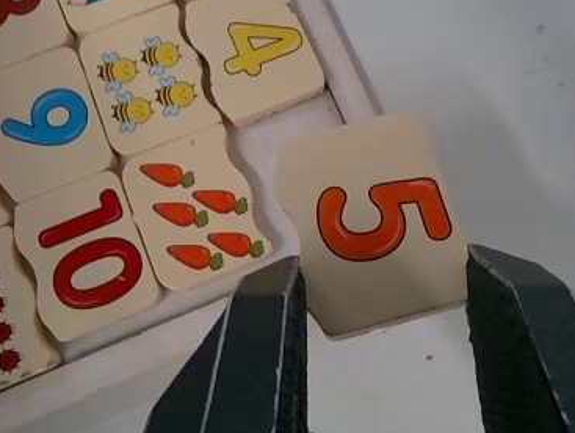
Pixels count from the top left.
What's the camera's distance to pixel (195, 35)? Use a full sentence.
The picture puts pixel (195, 35) at a depth of 16.0cm.

Q: distance between pixel (480, 267) and pixel (195, 35)? Use a full sentence.
distance from pixel (480, 267) to pixel (195, 35) is roughly 10.3cm

Depth of pixel (572, 211) from the viewer? Use a full sentence.
The distance from the camera to pixel (572, 211) is 15.0cm.

